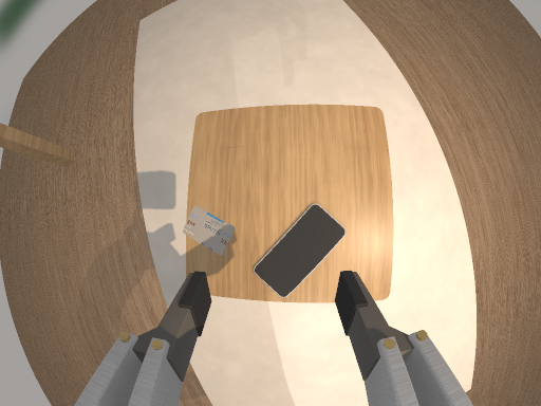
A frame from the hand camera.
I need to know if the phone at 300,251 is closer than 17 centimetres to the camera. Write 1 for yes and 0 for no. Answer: 0
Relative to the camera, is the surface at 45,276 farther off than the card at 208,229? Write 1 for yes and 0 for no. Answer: 1
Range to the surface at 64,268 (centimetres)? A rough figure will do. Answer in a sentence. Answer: From the lens, the surface at 64,268 is about 115 centimetres away.
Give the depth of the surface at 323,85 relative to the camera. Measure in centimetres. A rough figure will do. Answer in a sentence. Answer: The depth of the surface at 323,85 is 37 centimetres.
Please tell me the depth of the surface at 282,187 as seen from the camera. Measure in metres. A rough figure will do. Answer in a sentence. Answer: The surface at 282,187 has a depth from the camera of 0.36 metres.
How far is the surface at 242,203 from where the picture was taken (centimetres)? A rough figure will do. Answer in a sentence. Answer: The distance from the camera to the surface at 242,203 is 36 centimetres.
